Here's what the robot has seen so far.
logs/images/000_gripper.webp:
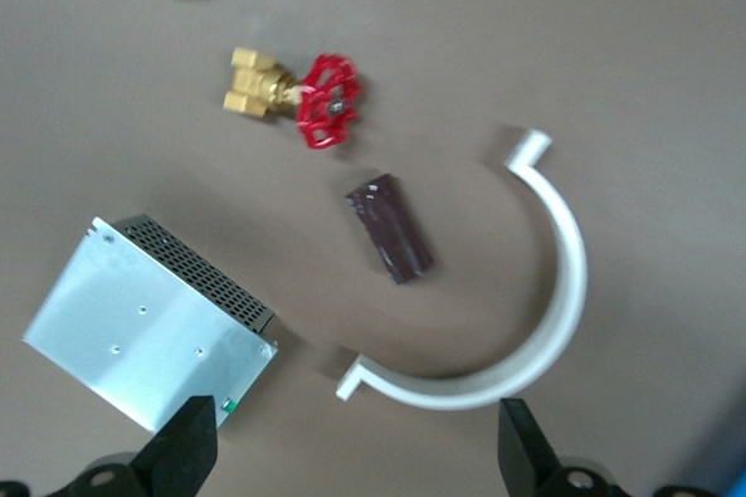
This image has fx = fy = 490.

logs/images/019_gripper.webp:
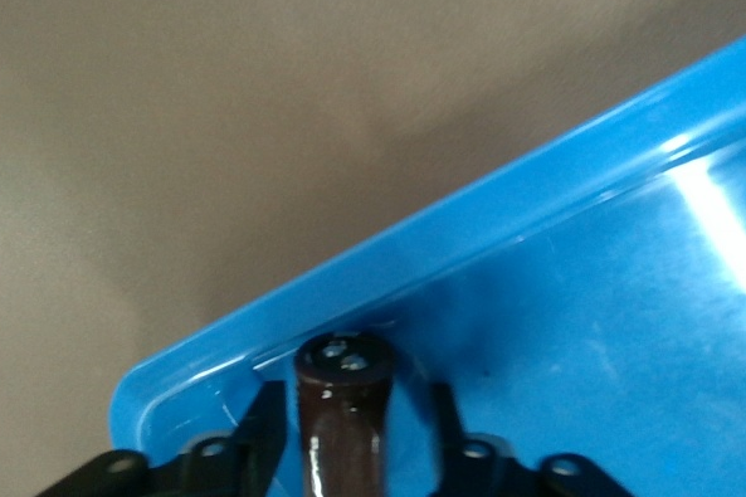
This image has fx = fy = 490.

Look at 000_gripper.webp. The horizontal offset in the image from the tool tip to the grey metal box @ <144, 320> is 135 mm to the left.
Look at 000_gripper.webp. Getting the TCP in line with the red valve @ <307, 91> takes 30 mm to the left and 130 mm up.
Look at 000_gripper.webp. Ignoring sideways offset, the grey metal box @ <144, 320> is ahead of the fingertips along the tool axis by 125 mm.
